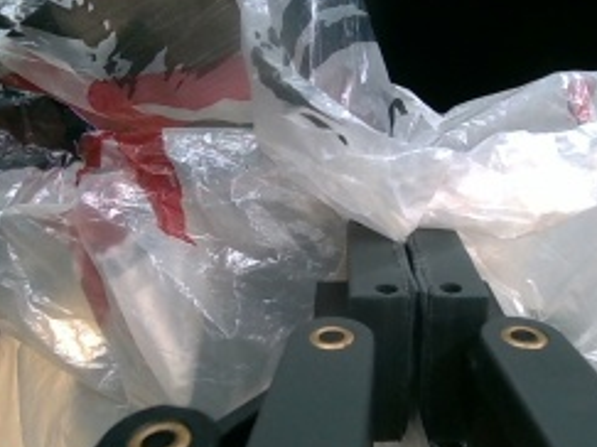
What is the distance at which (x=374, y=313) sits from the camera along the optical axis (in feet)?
0.262

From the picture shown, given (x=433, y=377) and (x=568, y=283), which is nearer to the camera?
(x=433, y=377)

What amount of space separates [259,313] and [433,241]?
45 millimetres

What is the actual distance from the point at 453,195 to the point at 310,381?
0.183 feet

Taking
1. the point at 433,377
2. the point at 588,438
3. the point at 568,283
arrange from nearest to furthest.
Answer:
the point at 588,438, the point at 433,377, the point at 568,283

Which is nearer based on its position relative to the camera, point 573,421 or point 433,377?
point 573,421

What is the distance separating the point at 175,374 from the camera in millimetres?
116

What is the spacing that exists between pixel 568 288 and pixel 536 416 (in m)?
0.058

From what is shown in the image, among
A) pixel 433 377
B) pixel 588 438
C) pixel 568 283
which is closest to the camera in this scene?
pixel 588 438

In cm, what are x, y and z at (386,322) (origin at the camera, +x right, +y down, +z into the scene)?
(1.4, 1.5, 8.0)

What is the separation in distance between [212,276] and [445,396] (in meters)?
0.064

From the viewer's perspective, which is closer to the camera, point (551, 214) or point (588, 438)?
point (588, 438)

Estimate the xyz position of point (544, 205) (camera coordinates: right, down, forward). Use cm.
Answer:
(5.1, -0.4, 10.6)

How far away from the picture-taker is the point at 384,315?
0.080m

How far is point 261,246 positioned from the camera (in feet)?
0.415

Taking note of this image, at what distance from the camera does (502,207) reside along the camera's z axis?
104mm

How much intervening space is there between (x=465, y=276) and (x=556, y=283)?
1.37 inches

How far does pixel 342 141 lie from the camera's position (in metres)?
0.104

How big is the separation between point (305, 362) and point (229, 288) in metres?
0.059

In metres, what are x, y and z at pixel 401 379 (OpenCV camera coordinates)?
(0.016, 0.024, 0.081)

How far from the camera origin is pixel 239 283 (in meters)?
0.125

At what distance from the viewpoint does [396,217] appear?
0.100 meters

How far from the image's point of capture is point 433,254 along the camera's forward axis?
9.0 centimetres
